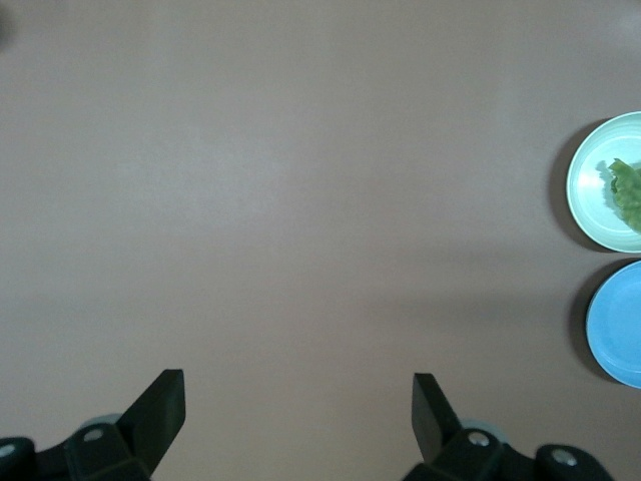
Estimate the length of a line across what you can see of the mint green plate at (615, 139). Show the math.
Physical size ≈ 17.3 cm
Edges: (603, 123), (603, 246)
Apparent size = 246 - 123 = 123 px
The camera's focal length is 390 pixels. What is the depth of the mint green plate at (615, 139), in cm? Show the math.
Depth = focal length · physical size / apparent size = 390 · 17.3 / 123 = 54.9 cm
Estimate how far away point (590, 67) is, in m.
0.560
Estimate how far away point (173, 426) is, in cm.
14.2
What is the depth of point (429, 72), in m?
0.570
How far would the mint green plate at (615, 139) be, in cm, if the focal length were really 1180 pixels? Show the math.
Depth = focal length · physical size / apparent size = 1180 · 17.3 / 123 = 166.0 cm
